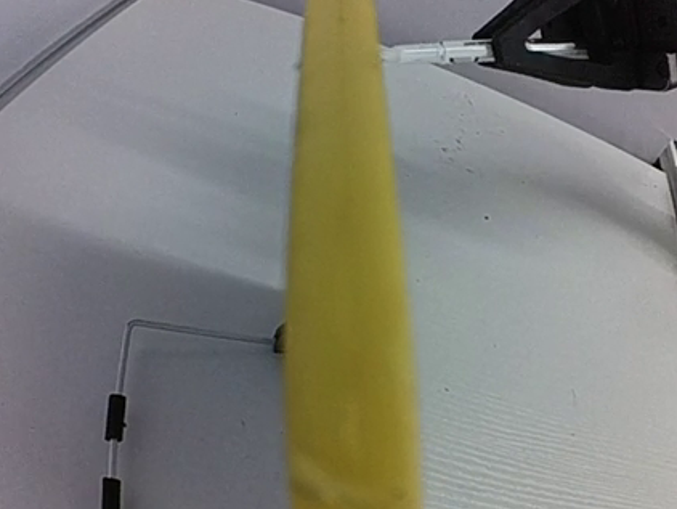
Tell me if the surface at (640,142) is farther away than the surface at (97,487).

Yes.

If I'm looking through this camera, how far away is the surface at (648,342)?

Roughly 17 in.

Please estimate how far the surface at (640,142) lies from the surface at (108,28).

Roughly 28 in.

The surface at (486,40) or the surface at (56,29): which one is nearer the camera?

The surface at (486,40).

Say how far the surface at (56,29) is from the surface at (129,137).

Roughly 9 in.

